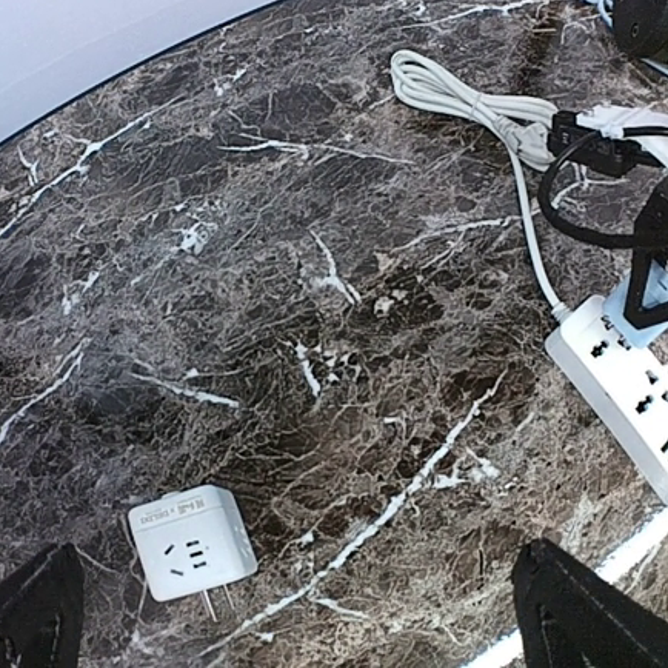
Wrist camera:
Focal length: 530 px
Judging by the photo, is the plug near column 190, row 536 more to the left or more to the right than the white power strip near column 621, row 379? left
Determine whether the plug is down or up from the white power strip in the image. down
